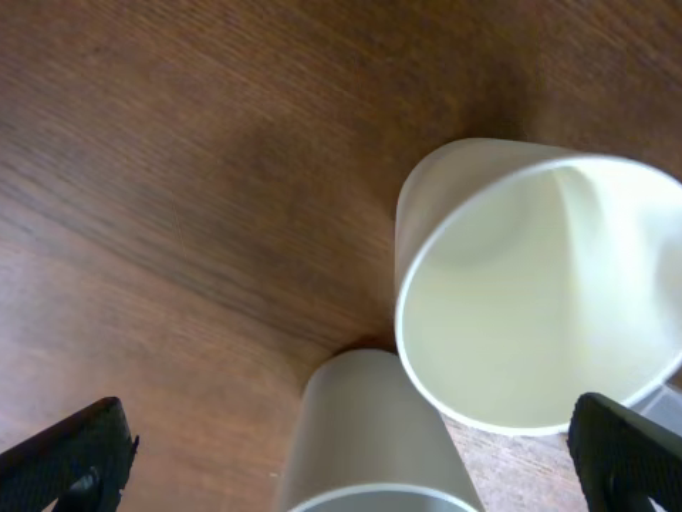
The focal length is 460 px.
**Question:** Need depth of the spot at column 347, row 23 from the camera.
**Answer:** 16.0 centimeters

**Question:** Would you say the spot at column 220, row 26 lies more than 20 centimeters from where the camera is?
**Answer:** no

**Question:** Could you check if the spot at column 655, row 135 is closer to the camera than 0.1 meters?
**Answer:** no

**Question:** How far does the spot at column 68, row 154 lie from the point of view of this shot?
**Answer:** 17.7 centimeters

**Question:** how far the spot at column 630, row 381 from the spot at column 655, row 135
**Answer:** 10.8 centimeters

